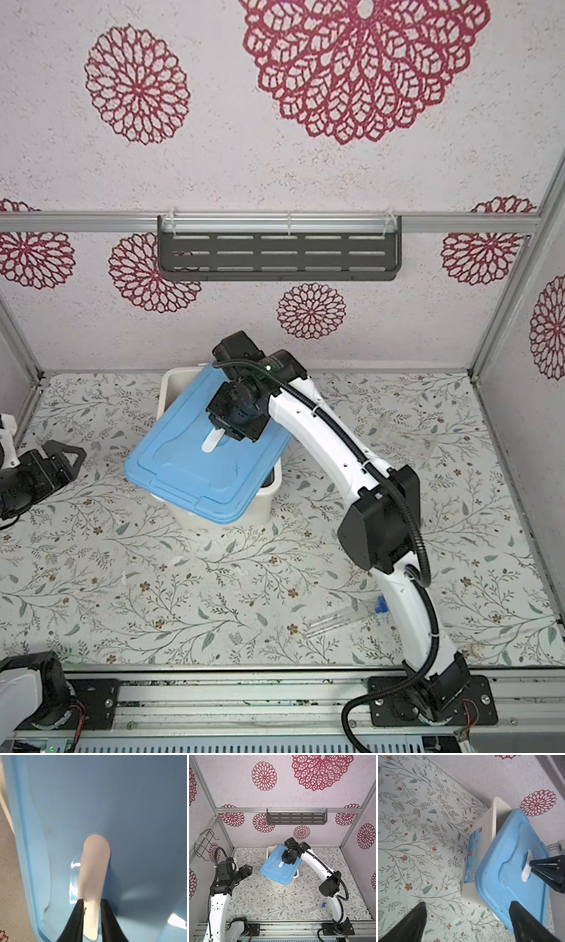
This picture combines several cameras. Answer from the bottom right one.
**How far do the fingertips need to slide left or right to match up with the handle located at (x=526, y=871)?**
Right 16.4 centimeters.

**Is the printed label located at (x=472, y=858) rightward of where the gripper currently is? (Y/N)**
Y.

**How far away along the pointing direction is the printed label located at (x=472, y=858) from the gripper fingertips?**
About 23.8 centimeters.

